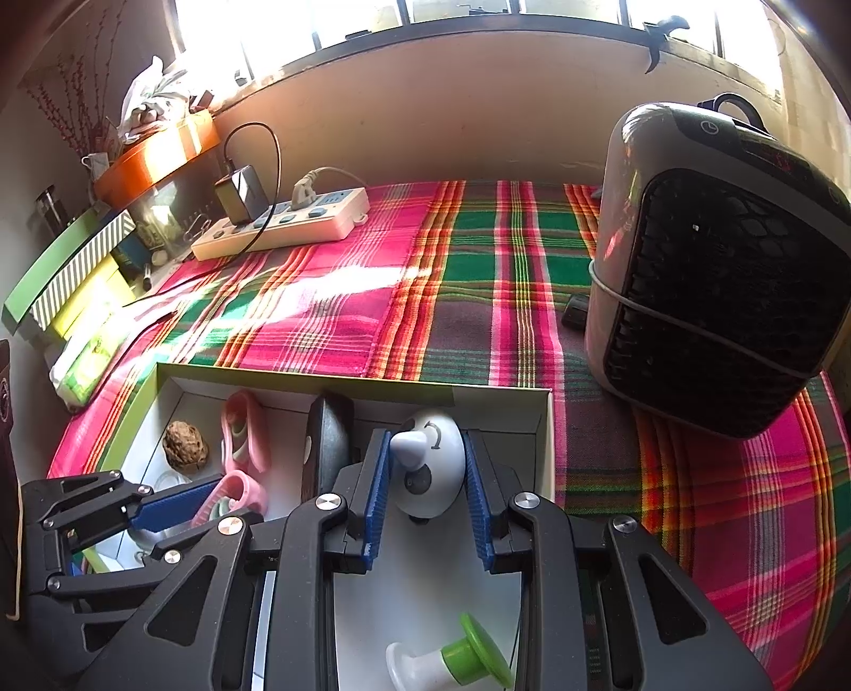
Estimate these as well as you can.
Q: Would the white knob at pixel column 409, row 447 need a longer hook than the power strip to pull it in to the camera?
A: no
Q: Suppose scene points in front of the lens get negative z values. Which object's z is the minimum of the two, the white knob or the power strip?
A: the power strip
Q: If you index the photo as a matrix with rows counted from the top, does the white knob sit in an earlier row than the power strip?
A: no
